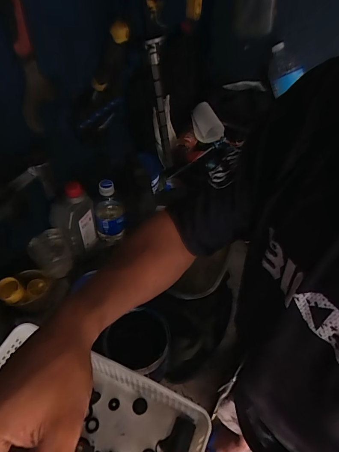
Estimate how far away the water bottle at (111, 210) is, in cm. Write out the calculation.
Endpoints: (106, 179), (112, 241)
Real size ≈ 13.5 cm
Size in the image = √((112 - 106)² + (241 - 179)²) = 62 px
Focal length ≈ 310 px
Depth = focal length × real size / size in the image = 310 × 13.5 / 62 = 67.5 cm
